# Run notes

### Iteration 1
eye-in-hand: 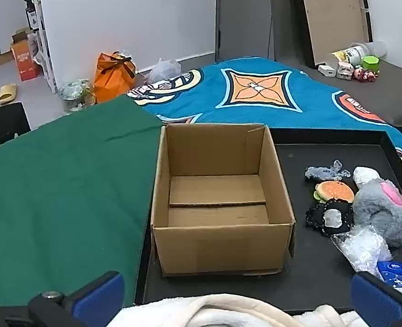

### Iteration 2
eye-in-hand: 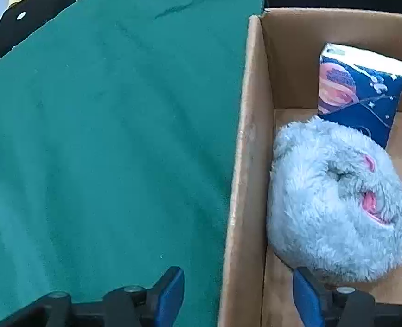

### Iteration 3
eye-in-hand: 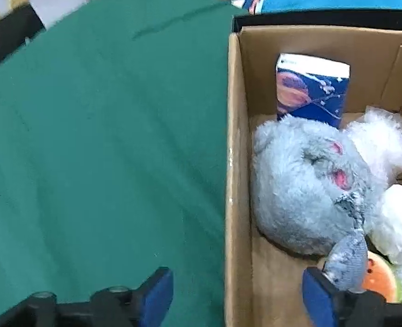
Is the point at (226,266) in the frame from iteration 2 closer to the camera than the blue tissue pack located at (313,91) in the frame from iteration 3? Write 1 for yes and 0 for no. 1
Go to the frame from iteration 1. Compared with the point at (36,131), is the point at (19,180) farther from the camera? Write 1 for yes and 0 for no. 0
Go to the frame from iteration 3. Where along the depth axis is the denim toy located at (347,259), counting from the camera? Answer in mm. About 148 millimeters
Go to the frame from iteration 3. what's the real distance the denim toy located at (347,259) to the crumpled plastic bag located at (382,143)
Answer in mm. About 117 millimeters
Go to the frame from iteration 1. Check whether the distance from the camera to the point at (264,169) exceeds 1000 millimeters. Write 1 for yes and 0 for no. 0
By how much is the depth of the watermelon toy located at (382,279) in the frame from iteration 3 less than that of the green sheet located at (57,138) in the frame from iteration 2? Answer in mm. 170 millimeters
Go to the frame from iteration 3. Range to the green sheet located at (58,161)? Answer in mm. About 349 millimeters
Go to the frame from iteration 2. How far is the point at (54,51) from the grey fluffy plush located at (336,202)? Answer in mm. About 409 millimeters
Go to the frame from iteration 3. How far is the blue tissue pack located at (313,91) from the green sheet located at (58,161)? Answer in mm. About 264 millimeters
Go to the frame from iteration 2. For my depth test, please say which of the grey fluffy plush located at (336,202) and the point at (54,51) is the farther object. The point at (54,51)
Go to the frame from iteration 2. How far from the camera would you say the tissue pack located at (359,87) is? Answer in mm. About 184 millimeters
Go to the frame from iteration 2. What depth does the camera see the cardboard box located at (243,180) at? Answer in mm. About 146 millimeters
